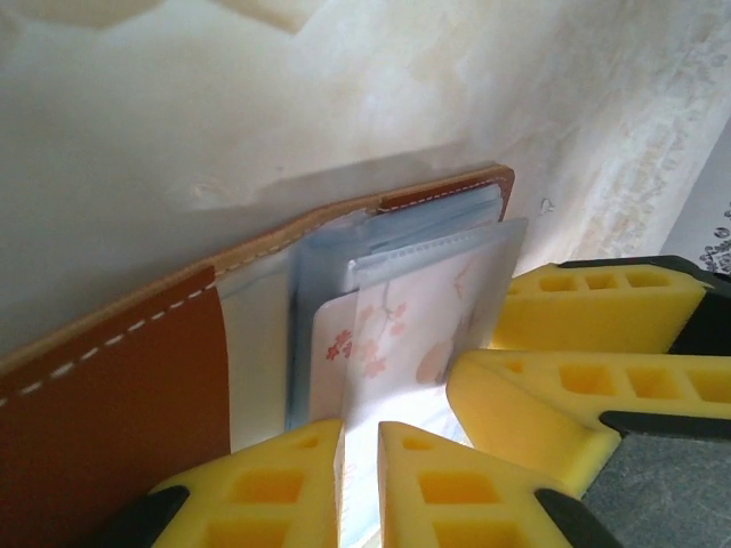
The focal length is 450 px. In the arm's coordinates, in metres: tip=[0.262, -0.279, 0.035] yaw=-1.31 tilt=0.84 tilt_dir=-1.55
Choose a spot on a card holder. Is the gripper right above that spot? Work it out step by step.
Card holder: pixel (114, 387)
Where the gripper would land: (347, 430)
Error right in the picture ≈ -0.034 m
Error up in the picture ≈ 0.038 m
Picture right, in the arm's axes = (cos(yaw), sin(yaw)) = (cos(-1.31), sin(-1.31)) = (0.258, -0.966)
Picture up, in the arm's axes = (-sin(yaw), cos(yaw)) = (0.966, 0.258)
Move = error right × picture right + error up × picture up = -0.034 × (0.258, -0.966) + 0.038 × (0.966, 0.258) = (0.028, 0.043) m
Target = tip + move = (0.262, -0.279) + (0.028, 0.043) = (0.290, -0.236) m
Distance to move = √(0.028² + 0.043²) = 0.051 m
Lined up (within 0.02 m)? 0.051 ≥ 0.02, so no
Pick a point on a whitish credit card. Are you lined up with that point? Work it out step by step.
Whitish credit card: pixel (400, 320)
Where the gripper would land: (347, 430)
Error right in the picture ≈ 0.015 m
Error up in the picture ≈ 0.023 m
Picture right, in the arm's axes = (cos(yaw), sin(yaw)) = (cos(-1.31), sin(-1.31)) = (0.258, -0.966)
Picture up, in the arm's axes = (-sin(yaw), cos(yaw)) = (0.966, 0.258)
Move = error right × picture right + error up × picture up = 0.015 × (0.258, -0.966) + 0.023 × (0.966, 0.258) = (0.026, -0.009) m
Target = tip + move = (0.262, -0.279) + (0.026, -0.009) = (0.288, -0.288) m
Distance to move = √(0.026² + (-0.009)²) = 0.028 m
Lined up (within 0.02 m)? 0.028 ≥ 0.02, so no
